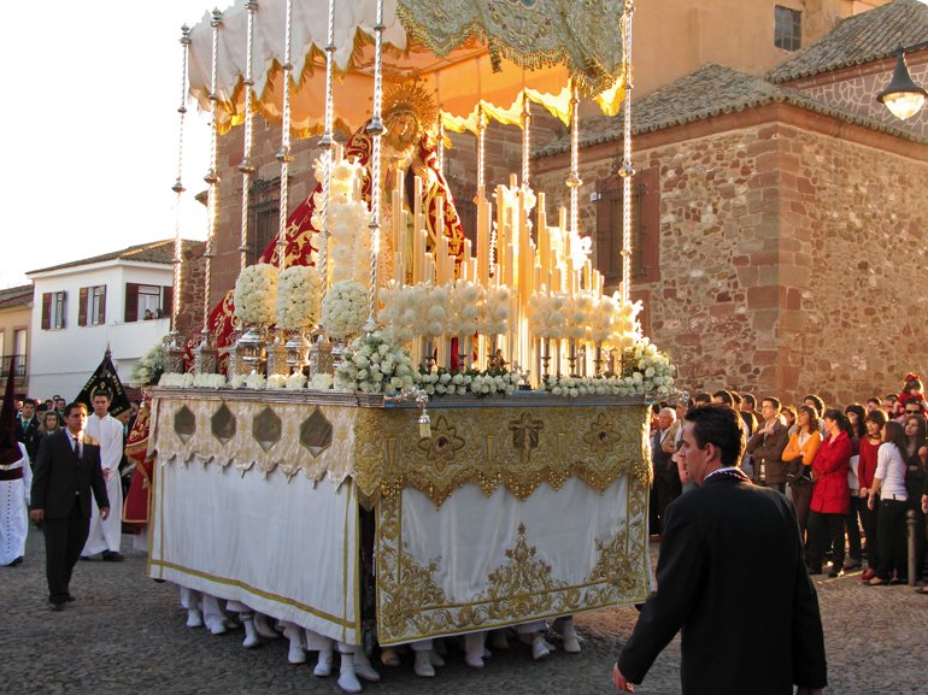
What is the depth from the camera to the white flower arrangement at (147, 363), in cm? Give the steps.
Opposite edges: (164, 342), (139, 385)
Real size across the view ≈ 41.0 cm
Size in the image = √((164 − 139)² + (385 − 342)²) = 50 px
Focal length ≈ 1150 px
Depth = focal length × real size / size in the image = 1150 × 41.0 / 50 = 943.0 cm
